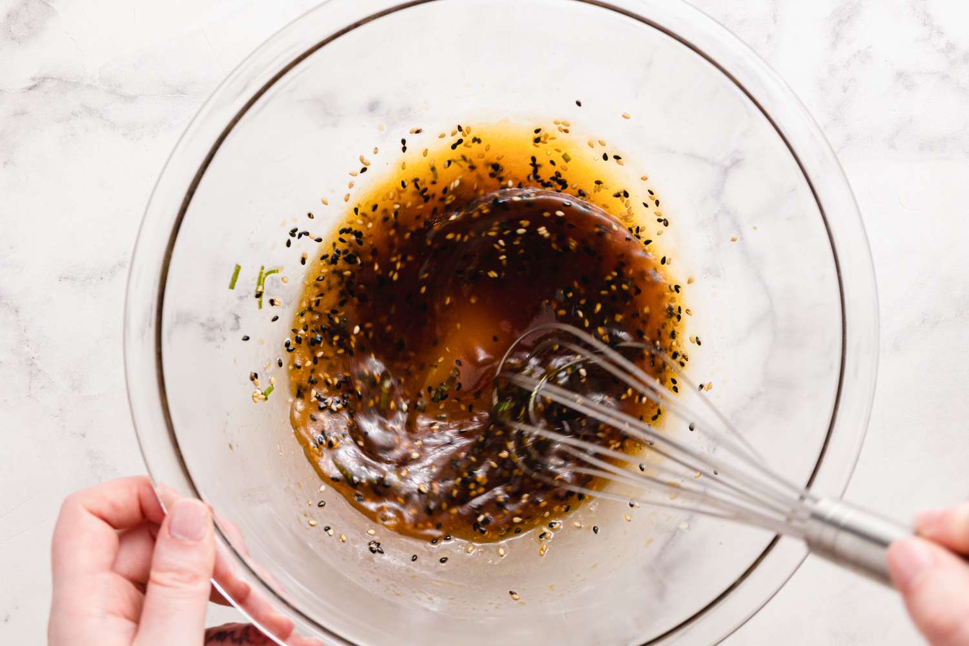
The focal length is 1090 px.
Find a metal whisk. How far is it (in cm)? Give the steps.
Location: (680, 460)
Opposite edges: (503, 358), (887, 568)
Size in pixels = sqrt((887 - 503)**2 + (568 - 358)**2) = 438 px
Actual size ~ 15.4 cm
Distance from the camera = focal length * actual size / size in pixels = 1090 * 15.4 / 438 = 38.3 cm
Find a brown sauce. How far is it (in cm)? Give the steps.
Location: (460, 321)
Opposite edges: (356, 506), (583, 143)
Size in pixels = sqrt((583 - 356)**2 + (506 - 143)**2) = 428 px
Actual size ~ 16.2 cm
Distance from the camera = focal length * actual size / size in pixels = 1090 * 16.2 / 428 = 41.3 cm
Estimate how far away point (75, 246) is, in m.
0.422
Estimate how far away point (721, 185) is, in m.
0.384
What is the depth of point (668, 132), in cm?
38.8
